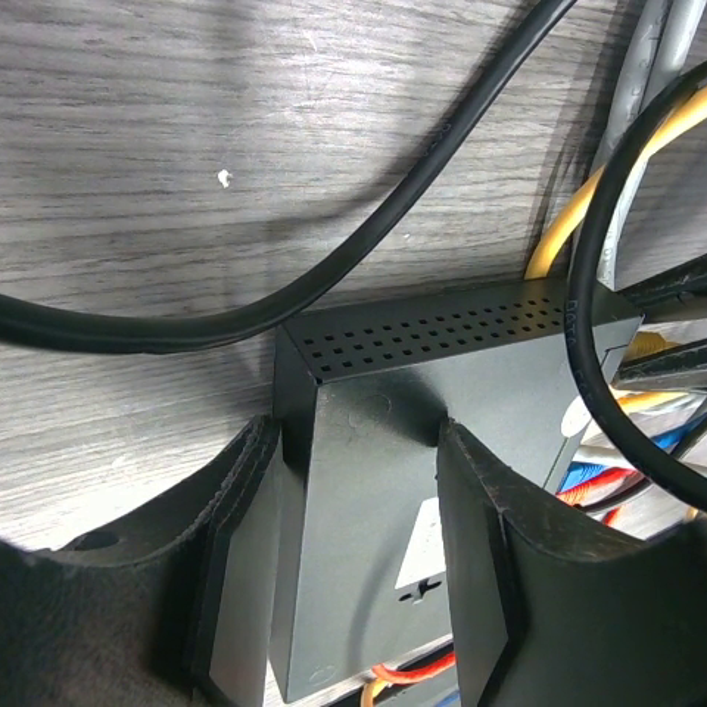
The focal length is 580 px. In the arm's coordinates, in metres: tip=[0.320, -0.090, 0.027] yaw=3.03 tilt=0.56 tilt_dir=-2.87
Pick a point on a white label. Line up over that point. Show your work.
White label: at (423, 560)
Going straight down, the gripper lands at: (360, 427)
Offset right in the image ≈ 0.017 m
Offset up in the image ≈ -0.059 m
Image right, in the arm's axes = (cos(yaw), sin(yaw)) = (cos(3.03), sin(3.03)) = (-0.994, 0.111)
Image up, in the arm's axes = (-sin(yaw), cos(yaw)) = (-0.111, -0.994)
Move = offset right · image right + offset up · image up = 0.017 · (-0.994, 0.111) + (-0.059) · (-0.111, -0.994) = (-0.010, 0.061) m
New position = tip + move = (0.320, -0.090) + (-0.010, 0.061) = (0.310, -0.029) m
Length of the move = √((-0.010)² + 0.061²) = 0.062 m
Lined up to begin with (within 0.02 m)? 0.062 ≥ 0.02, so no
